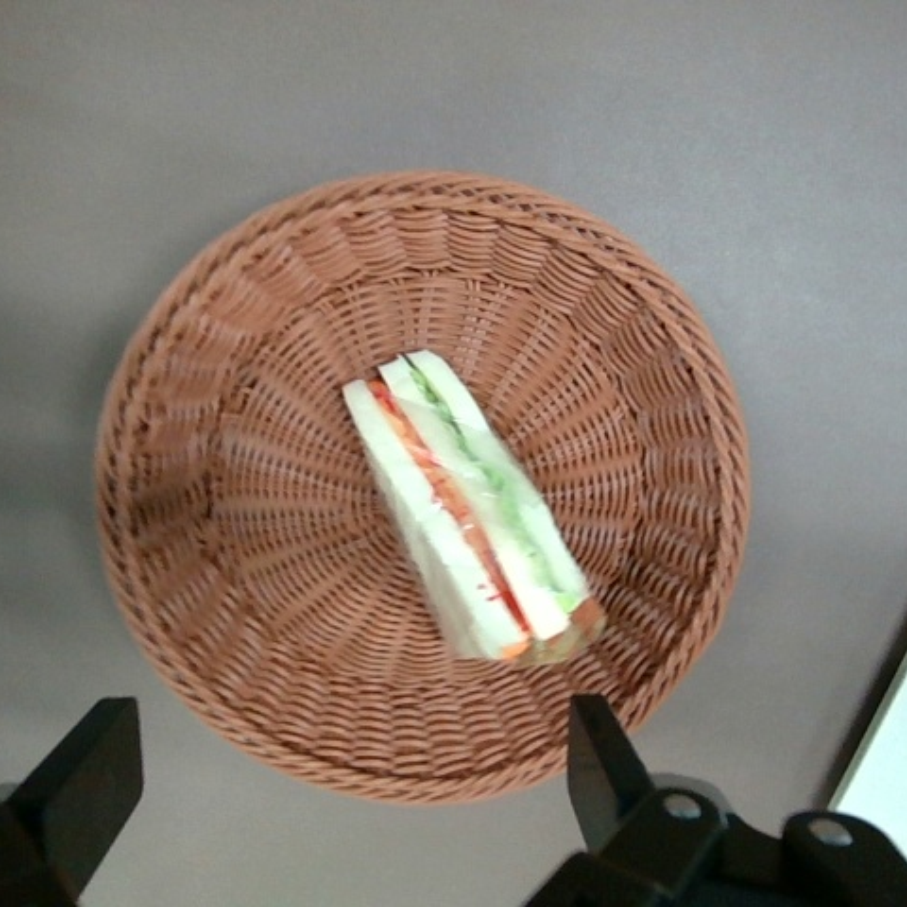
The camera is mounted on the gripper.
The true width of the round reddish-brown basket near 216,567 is 289 mm.
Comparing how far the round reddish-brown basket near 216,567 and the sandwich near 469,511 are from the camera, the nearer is the sandwich.
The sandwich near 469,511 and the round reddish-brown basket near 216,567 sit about 155 mm from each other.
